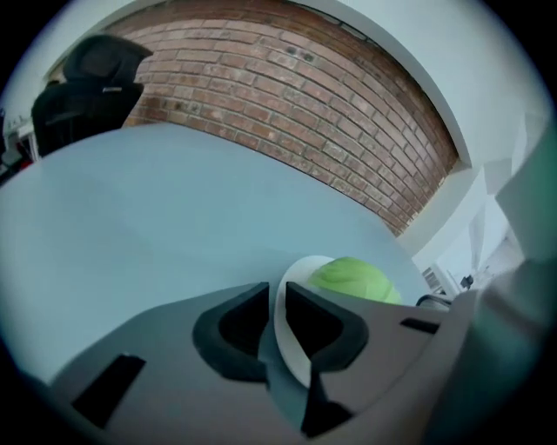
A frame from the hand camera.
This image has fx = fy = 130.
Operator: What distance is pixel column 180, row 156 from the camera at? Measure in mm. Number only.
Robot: 242
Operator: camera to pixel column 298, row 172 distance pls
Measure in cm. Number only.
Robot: 51.3
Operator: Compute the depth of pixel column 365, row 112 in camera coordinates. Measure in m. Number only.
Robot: 0.381
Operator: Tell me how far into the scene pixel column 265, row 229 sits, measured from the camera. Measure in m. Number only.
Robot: 0.188
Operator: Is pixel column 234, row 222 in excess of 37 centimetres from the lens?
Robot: No.
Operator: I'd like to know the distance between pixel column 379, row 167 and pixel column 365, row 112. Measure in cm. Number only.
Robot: 25.7
